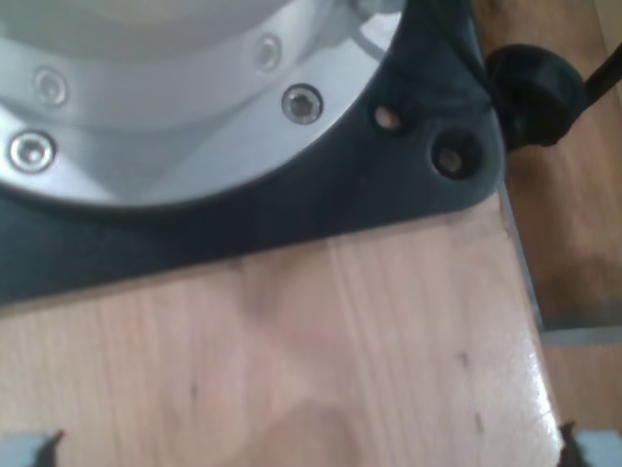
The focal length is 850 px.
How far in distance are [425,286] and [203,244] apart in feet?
0.168

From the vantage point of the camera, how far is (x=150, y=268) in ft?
0.600

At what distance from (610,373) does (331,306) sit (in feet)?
3.125

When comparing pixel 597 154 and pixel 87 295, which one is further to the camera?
pixel 597 154

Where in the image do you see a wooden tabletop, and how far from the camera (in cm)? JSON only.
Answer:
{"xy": [342, 354], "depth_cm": 19.0}

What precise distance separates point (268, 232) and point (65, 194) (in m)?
0.043

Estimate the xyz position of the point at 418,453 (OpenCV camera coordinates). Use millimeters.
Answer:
(24, 49, 190)

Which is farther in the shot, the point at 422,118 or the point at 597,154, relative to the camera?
the point at 597,154

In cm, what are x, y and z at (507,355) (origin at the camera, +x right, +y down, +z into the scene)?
(4.5, 2.8, 19.6)

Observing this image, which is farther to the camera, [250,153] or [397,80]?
[397,80]

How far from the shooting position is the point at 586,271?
1.102 metres

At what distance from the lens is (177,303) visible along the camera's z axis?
0.611ft

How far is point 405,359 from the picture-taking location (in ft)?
0.631

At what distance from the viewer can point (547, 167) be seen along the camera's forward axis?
111.3cm

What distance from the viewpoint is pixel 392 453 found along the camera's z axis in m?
0.189

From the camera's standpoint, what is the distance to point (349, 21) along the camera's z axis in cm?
18.0

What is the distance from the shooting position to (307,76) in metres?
0.180
